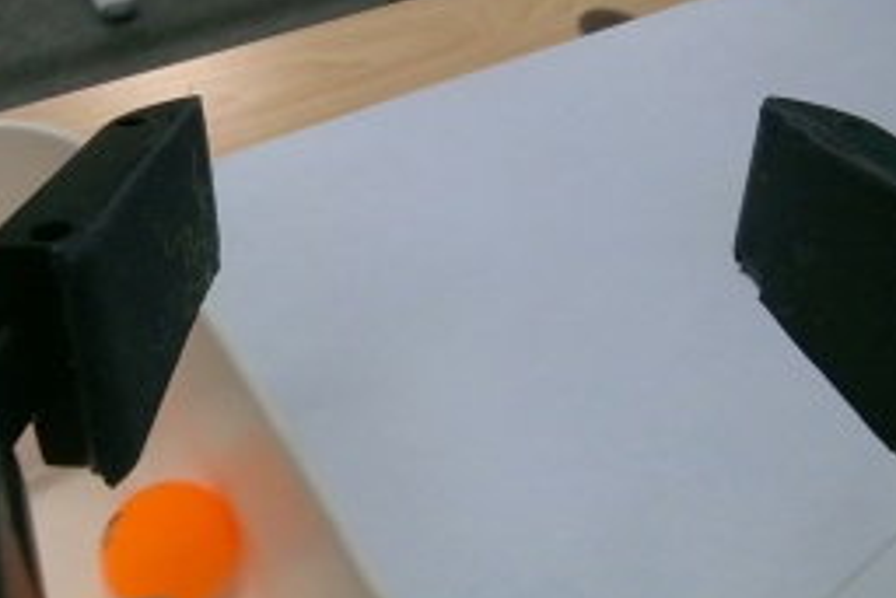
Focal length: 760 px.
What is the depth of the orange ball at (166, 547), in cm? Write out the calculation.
Physical size ≈ 4.1 cm
Edge pixels: (103, 547), (239, 547)
Size in pixels = 239 - 103 = 136 px
Depth = focal length × physical size / size in pixels = 760 × 4.1 / 136 = 22.9 cm
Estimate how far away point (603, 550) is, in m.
0.278
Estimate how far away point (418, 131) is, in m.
0.409
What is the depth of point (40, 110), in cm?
41.5
